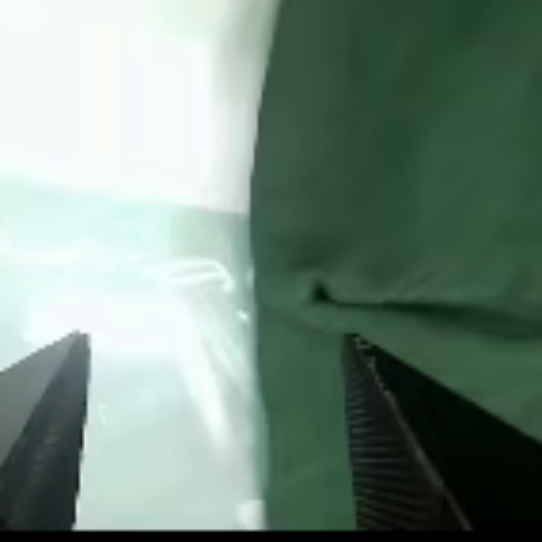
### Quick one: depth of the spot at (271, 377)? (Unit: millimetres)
About 279 millimetres

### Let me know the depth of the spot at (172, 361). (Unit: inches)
About 10.1 inches

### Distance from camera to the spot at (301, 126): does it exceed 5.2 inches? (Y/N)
Y

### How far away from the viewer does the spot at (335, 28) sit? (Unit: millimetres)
About 217 millimetres

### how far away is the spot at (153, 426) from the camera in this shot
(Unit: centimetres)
About 26.9 centimetres

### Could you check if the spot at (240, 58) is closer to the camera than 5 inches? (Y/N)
N

